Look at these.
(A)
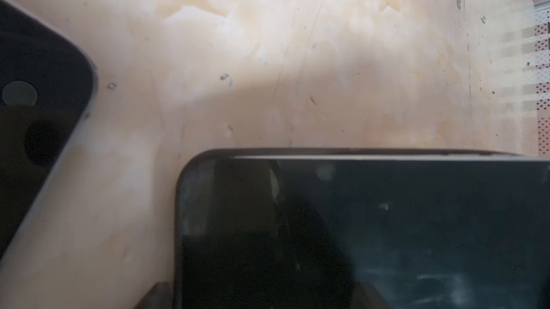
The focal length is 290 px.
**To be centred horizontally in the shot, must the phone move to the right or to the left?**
Left

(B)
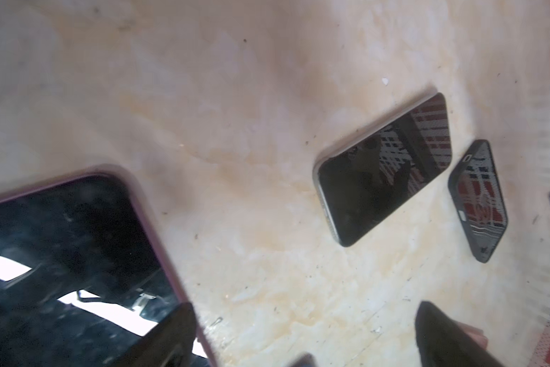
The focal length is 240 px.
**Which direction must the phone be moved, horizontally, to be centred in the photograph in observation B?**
Left

